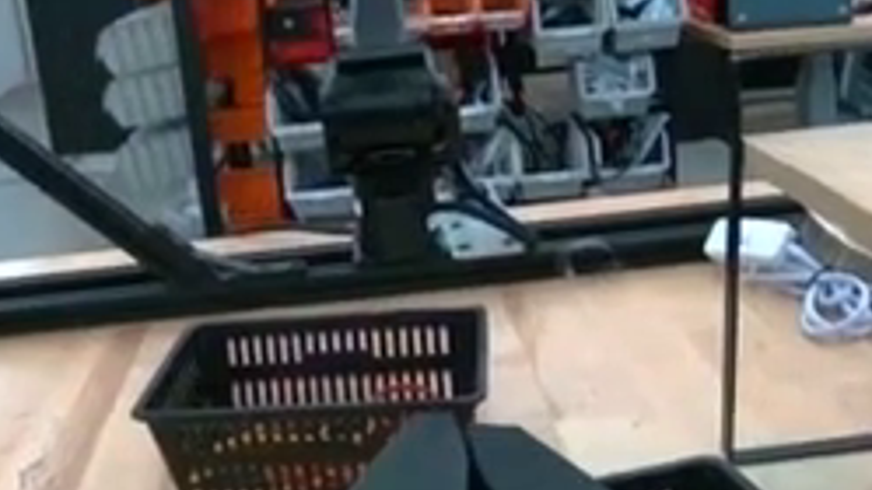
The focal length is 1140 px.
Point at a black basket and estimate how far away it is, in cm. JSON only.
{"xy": [351, 365], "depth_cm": 59.1}
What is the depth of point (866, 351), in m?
0.602
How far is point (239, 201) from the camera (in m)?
2.834
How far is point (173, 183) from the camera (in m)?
2.931
